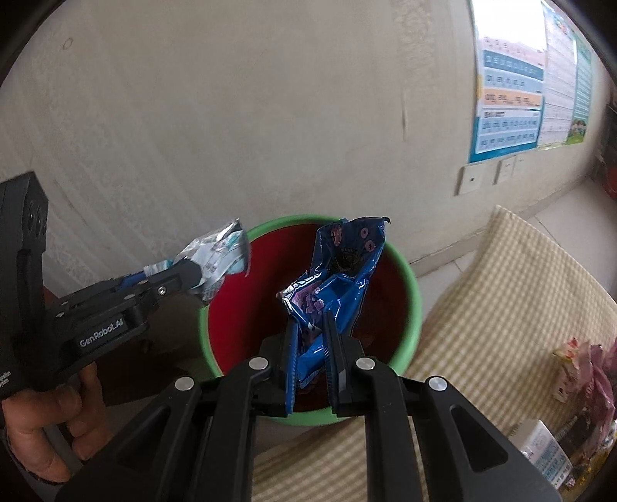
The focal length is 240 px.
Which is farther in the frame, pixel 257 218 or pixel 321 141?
pixel 257 218

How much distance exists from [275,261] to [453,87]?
0.46 metres

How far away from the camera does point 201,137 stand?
0.28 metres

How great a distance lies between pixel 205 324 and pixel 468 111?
1.926 feet

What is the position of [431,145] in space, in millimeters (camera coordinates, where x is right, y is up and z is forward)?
(241, 226, 381)

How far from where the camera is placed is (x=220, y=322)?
279 mm

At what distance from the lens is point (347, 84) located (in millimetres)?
271

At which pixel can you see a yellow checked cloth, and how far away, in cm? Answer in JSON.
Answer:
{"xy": [501, 309], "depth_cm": 19.3}

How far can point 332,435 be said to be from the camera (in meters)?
0.17

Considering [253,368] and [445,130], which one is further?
[445,130]

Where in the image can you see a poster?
(513, 97)

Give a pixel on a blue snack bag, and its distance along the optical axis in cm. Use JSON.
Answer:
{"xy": [339, 278], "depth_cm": 13.5}

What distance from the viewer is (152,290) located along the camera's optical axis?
0.11 metres

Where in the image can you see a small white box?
[544, 452]

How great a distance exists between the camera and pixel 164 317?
21.51 inches

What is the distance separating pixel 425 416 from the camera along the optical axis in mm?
55

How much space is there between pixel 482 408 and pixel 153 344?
85.1 cm

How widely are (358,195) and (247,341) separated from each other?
1.066ft

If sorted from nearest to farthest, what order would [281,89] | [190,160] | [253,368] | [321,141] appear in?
[253,368], [281,89], [190,160], [321,141]

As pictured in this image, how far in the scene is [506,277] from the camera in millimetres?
212

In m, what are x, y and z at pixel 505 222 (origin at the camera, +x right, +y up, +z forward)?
(0.288, 0.056, 0.254)
